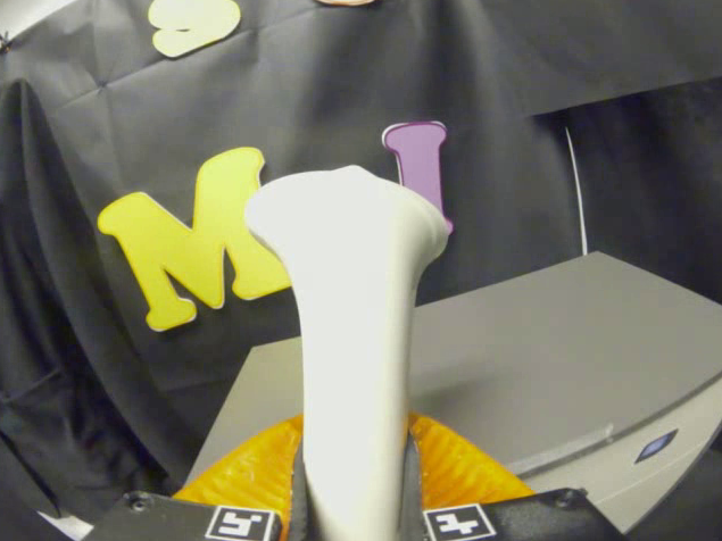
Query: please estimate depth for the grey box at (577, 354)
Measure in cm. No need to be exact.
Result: Approx. 27 cm.
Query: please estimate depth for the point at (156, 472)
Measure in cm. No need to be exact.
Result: Approx. 28 cm.
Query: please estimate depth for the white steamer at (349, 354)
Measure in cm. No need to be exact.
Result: Approx. 12 cm.
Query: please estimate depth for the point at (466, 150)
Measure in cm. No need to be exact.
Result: Approx. 69 cm.
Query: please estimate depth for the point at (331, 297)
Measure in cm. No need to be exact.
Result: Approx. 13 cm.
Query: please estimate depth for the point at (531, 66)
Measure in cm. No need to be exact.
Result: Approx. 53 cm.
